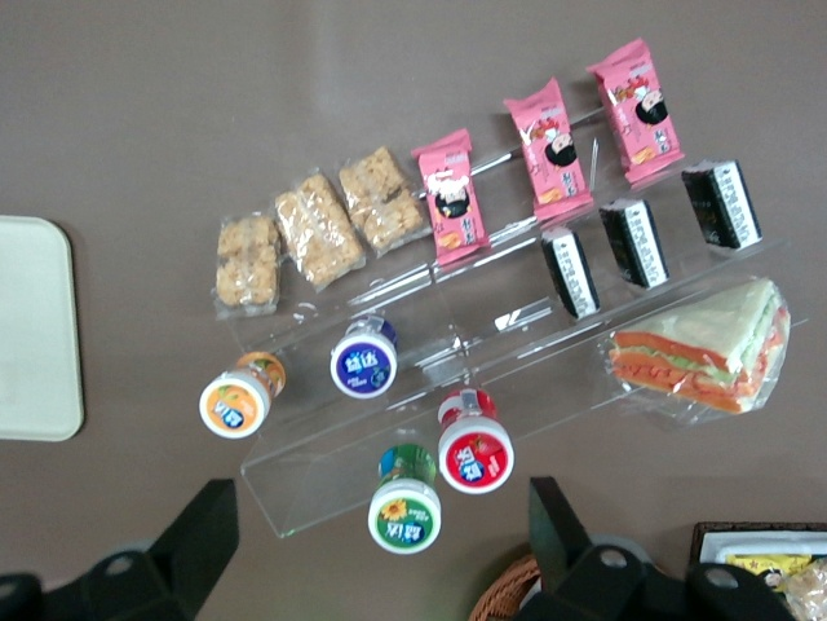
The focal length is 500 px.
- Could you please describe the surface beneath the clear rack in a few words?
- A plain, grayish-brown surface
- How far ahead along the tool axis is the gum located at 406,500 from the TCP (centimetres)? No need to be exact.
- 20 cm.
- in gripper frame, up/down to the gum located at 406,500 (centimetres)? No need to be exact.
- 11 cm down.
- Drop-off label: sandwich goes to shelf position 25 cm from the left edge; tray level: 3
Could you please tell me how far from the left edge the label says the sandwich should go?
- 25 cm from the left edge
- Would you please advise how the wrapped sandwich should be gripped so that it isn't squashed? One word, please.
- Gently
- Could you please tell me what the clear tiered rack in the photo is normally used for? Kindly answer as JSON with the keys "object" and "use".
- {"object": "clear tiered rack", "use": "displaying and organizing small items"}
